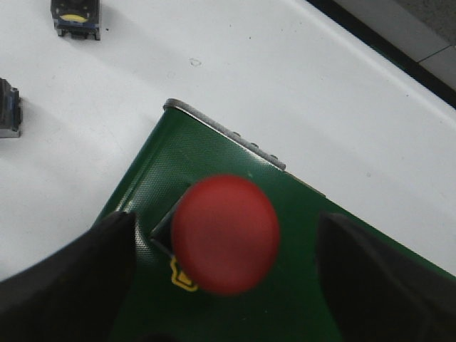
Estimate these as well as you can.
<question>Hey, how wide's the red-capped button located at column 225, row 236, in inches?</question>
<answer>1.7 inches</answer>
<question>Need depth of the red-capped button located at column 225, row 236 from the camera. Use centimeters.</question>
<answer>13.1 centimeters</answer>
